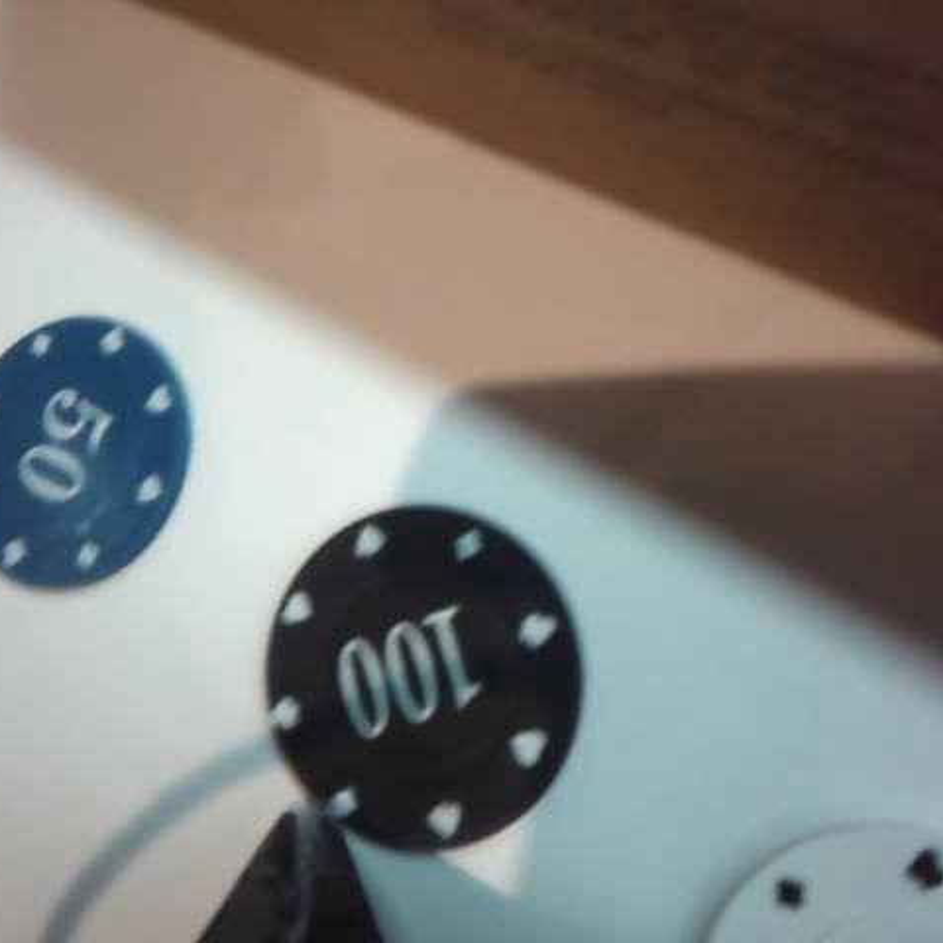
If the arm is centered on the black chip at column 425, row 659 and needs to be centered on the blue chip at column 75, row 433, does it move right or left in the camera view?
Answer:
left
To set a block down between the black chip at column 425, row 659 and the blue chip at column 75, row 433 in the image, which side of the black chip at column 425, row 659 should it go on, left or right?
Answer:
left
